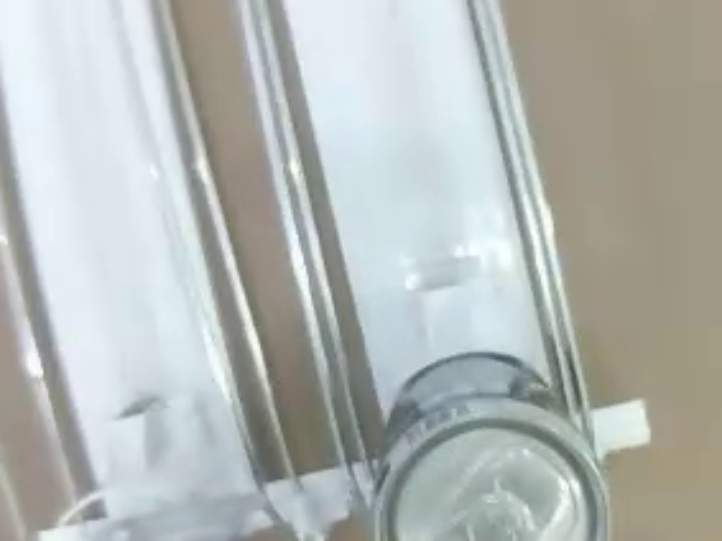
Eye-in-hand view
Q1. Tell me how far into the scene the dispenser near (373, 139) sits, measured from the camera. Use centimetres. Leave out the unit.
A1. 33.8

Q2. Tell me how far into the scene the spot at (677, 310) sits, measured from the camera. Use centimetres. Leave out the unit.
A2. 33.8

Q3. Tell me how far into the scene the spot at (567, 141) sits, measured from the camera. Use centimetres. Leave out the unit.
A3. 33.9

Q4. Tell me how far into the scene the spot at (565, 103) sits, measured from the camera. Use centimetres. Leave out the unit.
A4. 33.9

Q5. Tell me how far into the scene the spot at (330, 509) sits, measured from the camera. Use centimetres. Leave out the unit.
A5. 34.5

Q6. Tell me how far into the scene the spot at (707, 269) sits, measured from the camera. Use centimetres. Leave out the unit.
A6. 33.7

